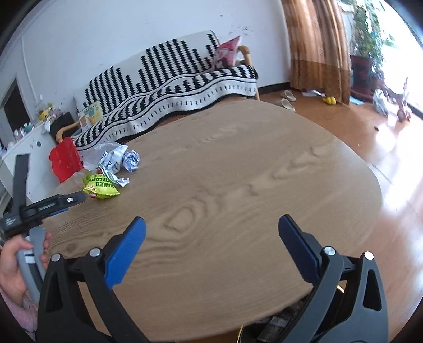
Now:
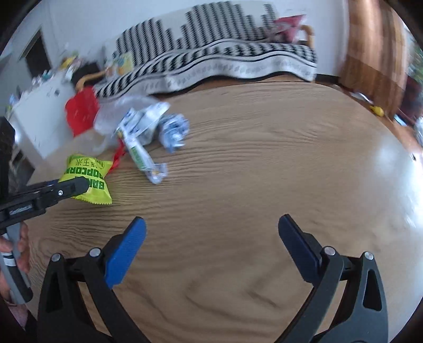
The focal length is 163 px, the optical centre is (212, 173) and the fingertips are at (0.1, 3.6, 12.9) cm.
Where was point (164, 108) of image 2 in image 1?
[125, 147]
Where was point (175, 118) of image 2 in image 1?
[131, 152]
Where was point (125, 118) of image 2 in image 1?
[102, 157]
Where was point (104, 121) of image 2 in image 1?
[89, 162]
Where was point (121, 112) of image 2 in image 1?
[100, 154]
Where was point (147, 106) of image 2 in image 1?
[115, 148]
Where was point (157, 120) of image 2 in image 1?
[121, 155]
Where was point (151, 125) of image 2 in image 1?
[118, 159]
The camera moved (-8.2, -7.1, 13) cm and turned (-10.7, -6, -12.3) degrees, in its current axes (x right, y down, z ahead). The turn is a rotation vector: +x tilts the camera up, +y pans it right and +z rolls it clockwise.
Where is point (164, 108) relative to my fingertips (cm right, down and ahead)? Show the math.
Same point in image 1: (125, 147)
Lens distortion: too large to triangulate
Depth by eye ≈ 23.7 cm
Right of the camera ≈ -7.7 cm
Down from the camera ≈ -10.3 cm
From the fingertips = (right, down, depth) − fingertips = (-7.7, -10.3, 23.7) − (0.1, 3.6, 12.9) = (-7.8, -13.9, 10.8) cm
Is that point where the fingertips would close? no
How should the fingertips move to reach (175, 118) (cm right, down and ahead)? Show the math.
Same point in image 1: (131, 152)
Lens distortion: too large to triangulate
Depth by eye ≈ 21.8 cm
Right of the camera ≈ -5.2 cm
Down from the camera ≈ -7.8 cm
From the fingertips = (right, down, depth) − fingertips = (-5.2, -7.8, 21.8) − (0.1, 3.6, 12.9) = (-5.3, -11.4, 8.9) cm
Is that point where the fingertips would close? no
